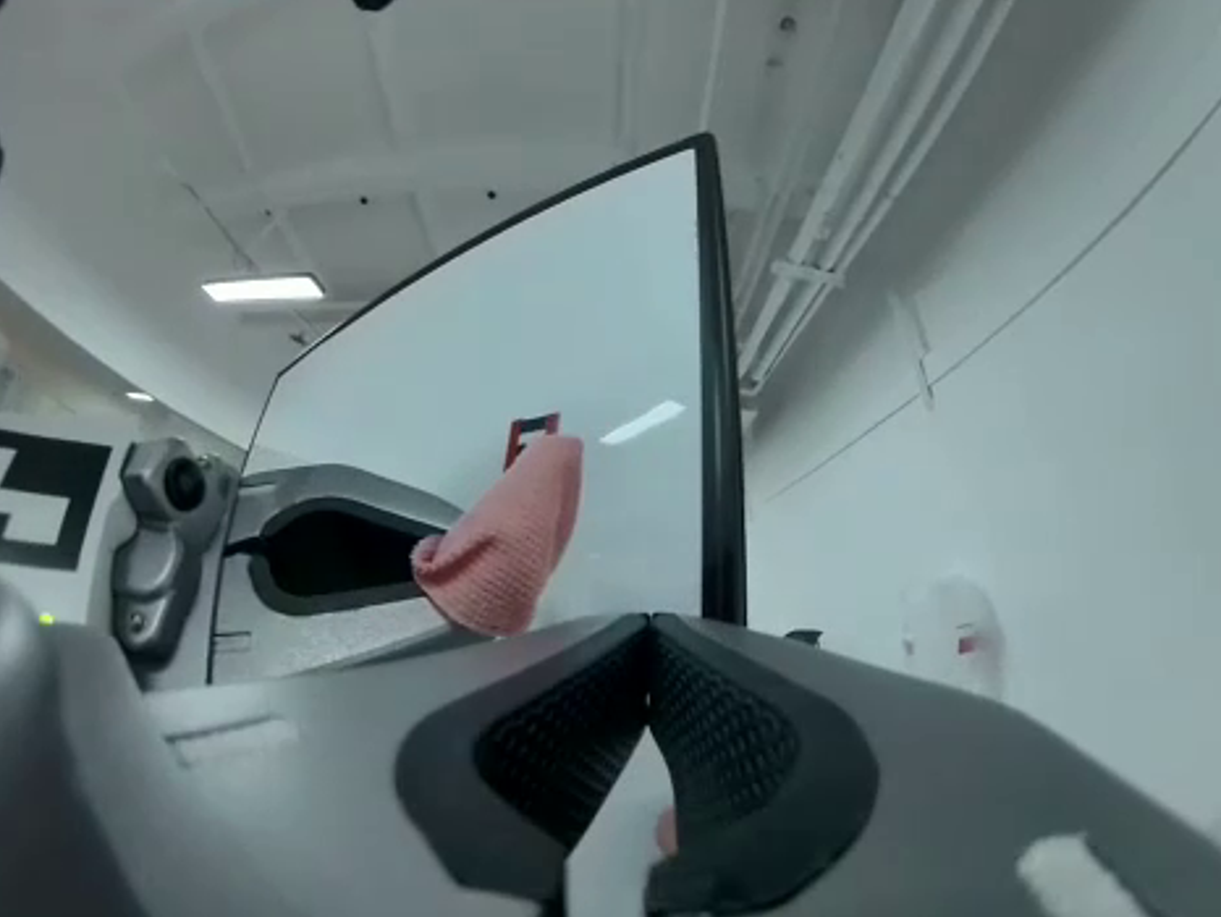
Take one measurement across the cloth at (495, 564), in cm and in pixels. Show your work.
Physical span ≈ 7.0 cm
Opposite edges: (441, 615), (583, 483)
Span in the image = √((583 − 441)² + (615 − 483)²) = 194 px
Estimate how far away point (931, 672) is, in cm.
115.2
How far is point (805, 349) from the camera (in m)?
2.806
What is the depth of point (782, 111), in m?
1.876
